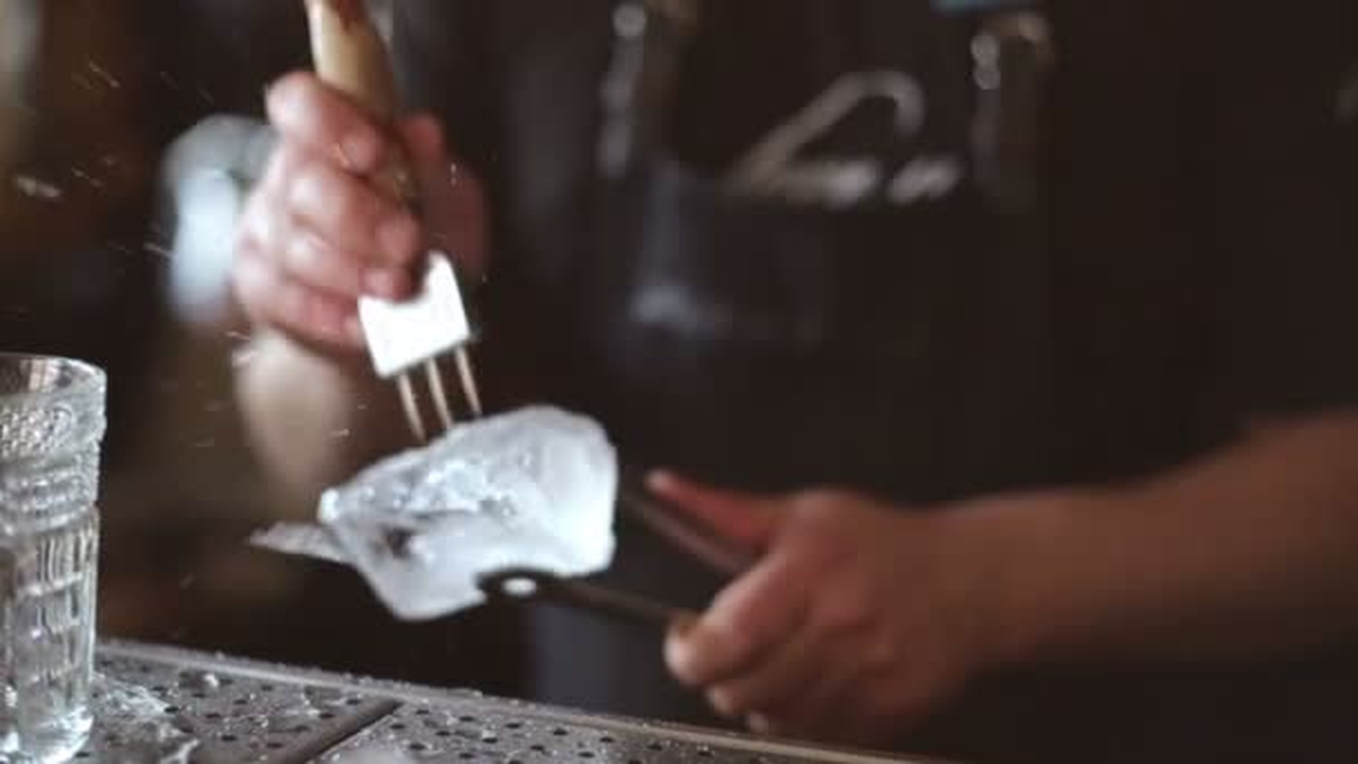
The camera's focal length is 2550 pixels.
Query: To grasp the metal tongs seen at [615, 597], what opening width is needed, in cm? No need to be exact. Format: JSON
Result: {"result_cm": 5}
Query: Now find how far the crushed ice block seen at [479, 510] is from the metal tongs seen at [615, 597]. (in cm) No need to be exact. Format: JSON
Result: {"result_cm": 17}
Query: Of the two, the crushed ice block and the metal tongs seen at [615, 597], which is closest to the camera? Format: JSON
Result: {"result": "crushed ice block"}
